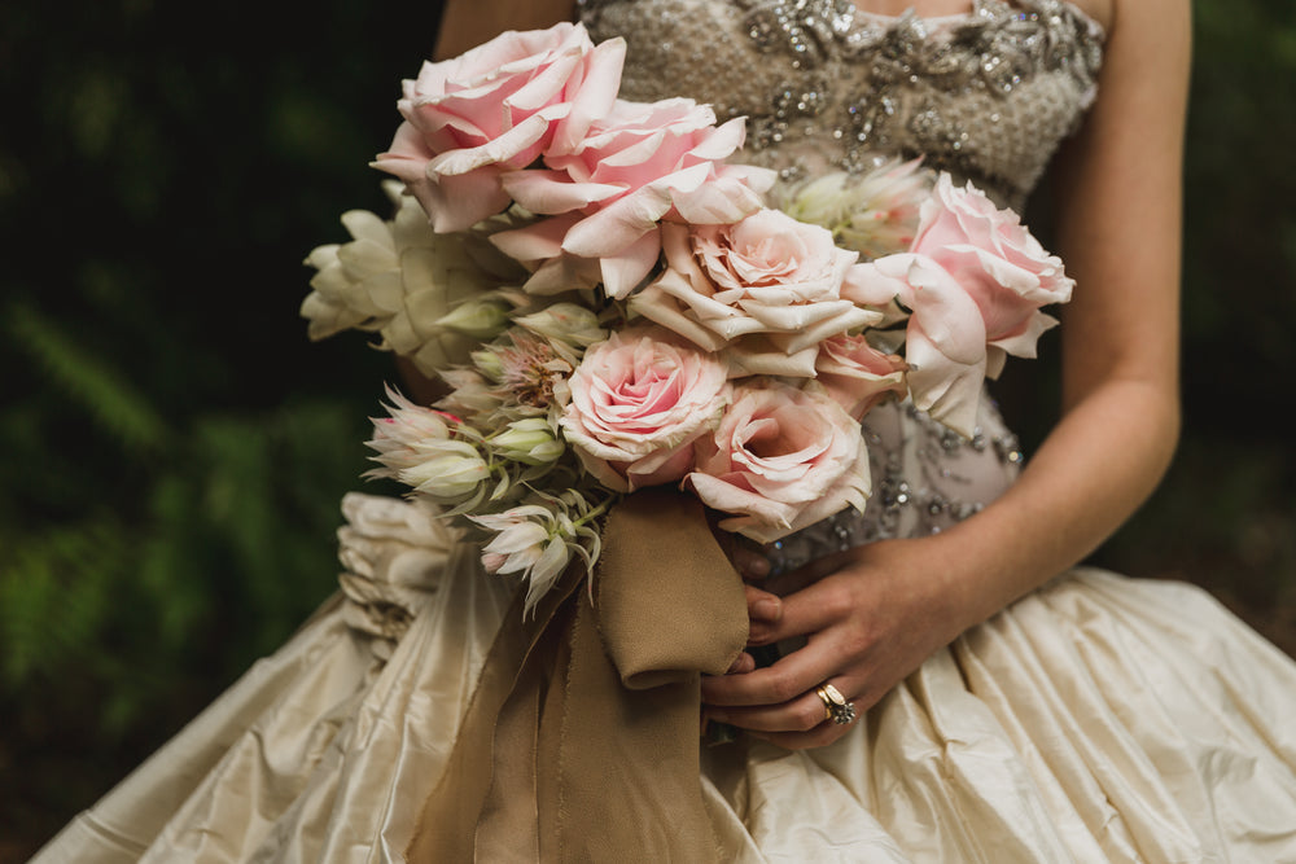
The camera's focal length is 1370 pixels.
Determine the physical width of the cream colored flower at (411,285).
Around 10.8 cm

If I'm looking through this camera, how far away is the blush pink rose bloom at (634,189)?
Around 62.7 cm

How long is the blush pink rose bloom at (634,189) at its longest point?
Around 12.2 cm

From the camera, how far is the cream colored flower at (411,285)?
Around 72.3 cm

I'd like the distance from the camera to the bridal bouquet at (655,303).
Around 63.2 cm

